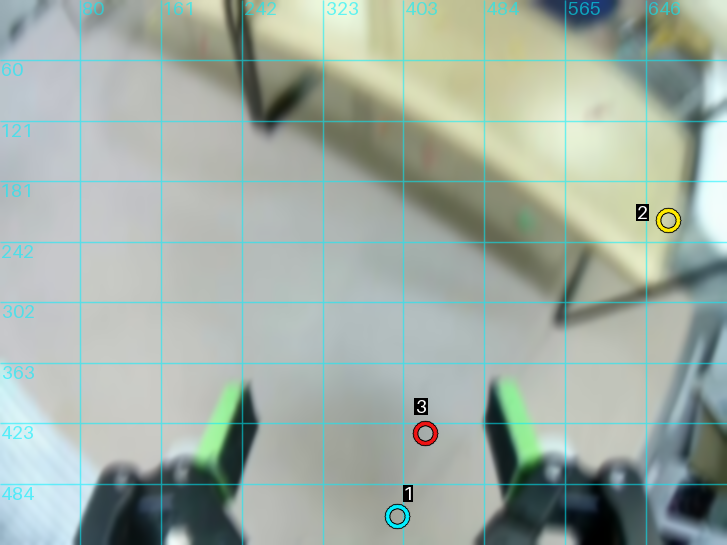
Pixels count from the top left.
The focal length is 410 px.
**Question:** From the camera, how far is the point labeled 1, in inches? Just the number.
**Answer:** 14.6

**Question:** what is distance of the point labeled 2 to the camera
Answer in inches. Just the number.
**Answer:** 11.2

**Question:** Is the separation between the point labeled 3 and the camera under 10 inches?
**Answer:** No

